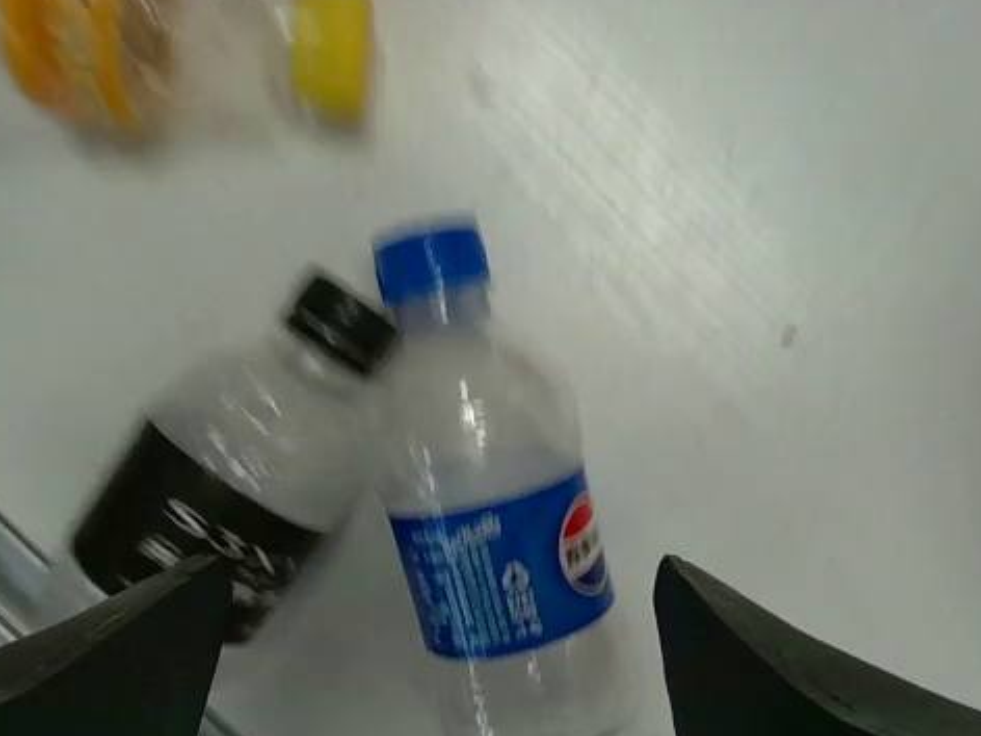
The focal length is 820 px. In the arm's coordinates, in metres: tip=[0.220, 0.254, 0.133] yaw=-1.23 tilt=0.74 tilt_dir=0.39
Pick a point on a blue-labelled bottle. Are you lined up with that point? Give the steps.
Blue-labelled bottle: at (481, 475)
Going straight down, the gripper lands at: (460, 519)
Gap right in the image ~ 0.005 m
Gap up in the image ~ 0.011 m
Image right, in the arm's axes = (cos(yaw), sin(yaw)) = (cos(-1.23), sin(-1.23)) = (0.334, -0.942)
Image up, in the arm's axes = (-sin(yaw), cos(yaw)) = (0.942, 0.334)
Move = gap right * image right + gap up * image up = 0.005 * (0.334, -0.942) + 0.011 * (0.942, 0.334) = (0.012, -0.001) m
Goal = tip + move = (0.220, 0.254) + (0.012, -0.001) = (0.232, 0.253) m
Length of the move = sqrt(0.012**2 + (-0.001)**2) = 0.012 m
Lined up (within 0.02 m)? 0.012 < 0.02, so yes
